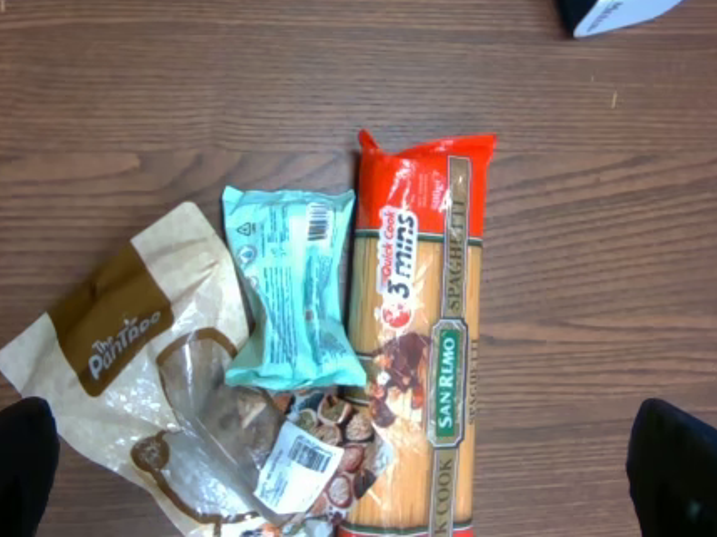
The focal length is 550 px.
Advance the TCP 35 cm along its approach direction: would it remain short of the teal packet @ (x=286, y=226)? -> no
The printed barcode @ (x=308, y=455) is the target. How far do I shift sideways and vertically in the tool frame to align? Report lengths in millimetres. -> 15 mm left; 175 mm down
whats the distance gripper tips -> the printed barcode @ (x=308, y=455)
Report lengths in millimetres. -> around 233 mm
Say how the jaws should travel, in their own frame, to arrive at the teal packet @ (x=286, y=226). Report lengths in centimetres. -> 3.0 cm left; 7.0 cm down; 23.5 cm forward
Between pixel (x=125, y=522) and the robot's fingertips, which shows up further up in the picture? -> the robot's fingertips
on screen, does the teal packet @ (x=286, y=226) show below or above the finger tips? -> above
